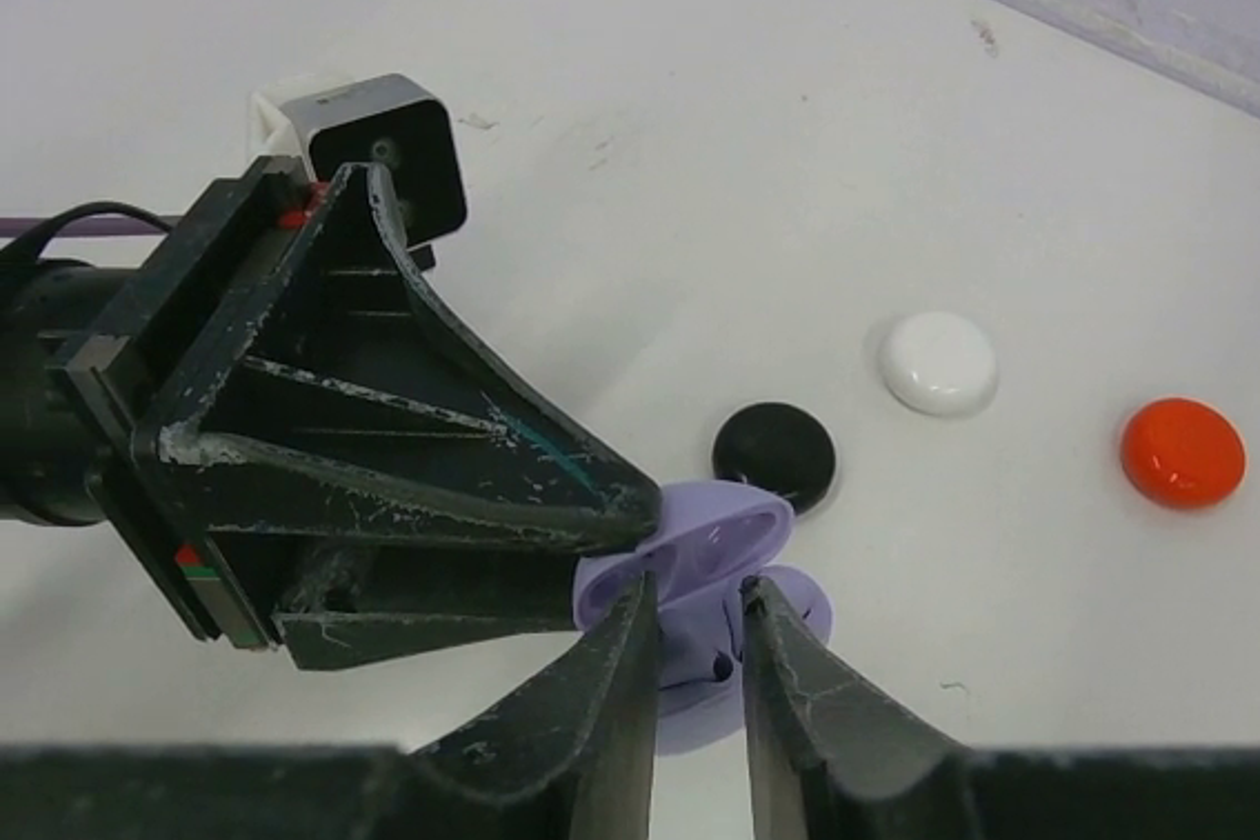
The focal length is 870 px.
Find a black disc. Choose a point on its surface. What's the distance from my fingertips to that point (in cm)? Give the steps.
Where the fingertips would meet: pixel (700, 592), depth ≈ 14.9 cm
Black disc: pixel (774, 452), depth ≈ 34.0 cm
Ahead = object depth - fingertip depth = 34.0 - 14.9 = 19.1 cm
Right of the fingertips ≈ 2.7 cm
Down from the fingertips ≈ -3.3 cm
Total distance = sqrt(ahead^2 + right^2 + down^2) = sqrt(19.1^2 + 2.7^2 + (-3.3)^2) = 19.6 cm
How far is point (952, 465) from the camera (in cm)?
36.3
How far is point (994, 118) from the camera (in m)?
0.465
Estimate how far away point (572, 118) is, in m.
0.442
